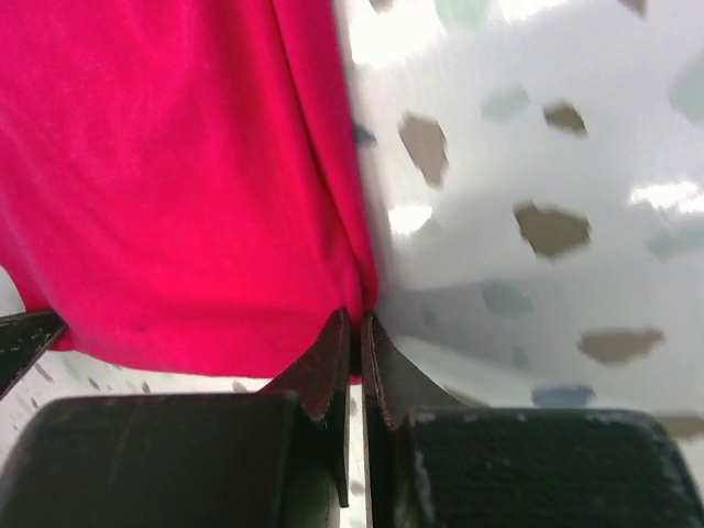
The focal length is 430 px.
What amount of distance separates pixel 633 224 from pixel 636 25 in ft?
0.145

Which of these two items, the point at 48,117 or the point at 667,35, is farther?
the point at 48,117

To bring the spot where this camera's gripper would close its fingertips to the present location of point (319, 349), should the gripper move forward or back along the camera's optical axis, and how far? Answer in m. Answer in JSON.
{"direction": "back", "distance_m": 0.045}

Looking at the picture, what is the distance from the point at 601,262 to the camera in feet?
0.371

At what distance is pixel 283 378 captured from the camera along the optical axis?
87 mm

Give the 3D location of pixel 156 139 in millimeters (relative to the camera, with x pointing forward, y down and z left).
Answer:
(150, -46, 71)

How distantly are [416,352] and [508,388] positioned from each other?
0.107ft

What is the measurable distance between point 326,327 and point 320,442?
78 mm

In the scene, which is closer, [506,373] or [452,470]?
[452,470]

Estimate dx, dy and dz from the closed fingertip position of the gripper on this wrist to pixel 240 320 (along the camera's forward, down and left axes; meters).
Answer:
(0.026, 0.002, 0.047)

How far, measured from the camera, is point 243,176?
0.472 feet

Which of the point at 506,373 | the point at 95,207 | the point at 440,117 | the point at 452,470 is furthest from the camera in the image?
the point at 95,207

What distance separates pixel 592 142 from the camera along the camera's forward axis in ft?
0.335

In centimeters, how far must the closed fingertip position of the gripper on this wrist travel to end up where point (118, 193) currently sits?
10.9

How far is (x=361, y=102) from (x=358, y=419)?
0.086 metres

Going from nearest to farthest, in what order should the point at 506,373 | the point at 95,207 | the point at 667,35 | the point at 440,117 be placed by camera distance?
the point at 667,35 < the point at 440,117 < the point at 506,373 < the point at 95,207

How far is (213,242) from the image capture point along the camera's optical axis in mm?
163

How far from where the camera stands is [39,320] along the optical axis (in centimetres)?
23.6

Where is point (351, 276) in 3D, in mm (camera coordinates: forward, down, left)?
(141, 2, 3)

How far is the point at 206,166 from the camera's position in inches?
5.83

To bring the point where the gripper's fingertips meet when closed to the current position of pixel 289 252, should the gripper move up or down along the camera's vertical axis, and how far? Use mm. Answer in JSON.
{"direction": "up", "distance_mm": 24}

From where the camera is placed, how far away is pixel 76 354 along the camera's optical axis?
0.890ft

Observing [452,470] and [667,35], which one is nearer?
[452,470]

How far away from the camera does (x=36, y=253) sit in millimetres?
215

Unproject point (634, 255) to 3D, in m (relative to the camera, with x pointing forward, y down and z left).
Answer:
(0.109, -0.004, -0.069)

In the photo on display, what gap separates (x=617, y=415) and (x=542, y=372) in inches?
4.32

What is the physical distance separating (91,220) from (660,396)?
0.724 feet
